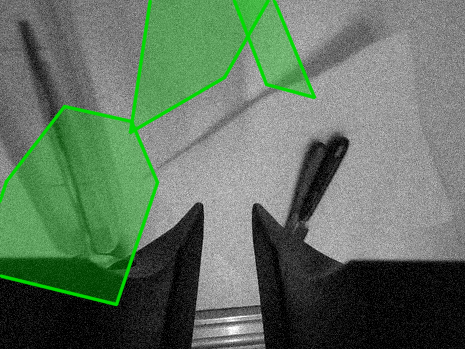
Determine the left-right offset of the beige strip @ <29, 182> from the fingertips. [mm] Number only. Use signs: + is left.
+149
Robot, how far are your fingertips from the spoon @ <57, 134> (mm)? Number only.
132
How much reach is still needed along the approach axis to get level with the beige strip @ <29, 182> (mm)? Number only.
51
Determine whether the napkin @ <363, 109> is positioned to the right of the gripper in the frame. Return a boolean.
True
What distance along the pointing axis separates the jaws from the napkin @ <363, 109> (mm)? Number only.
89
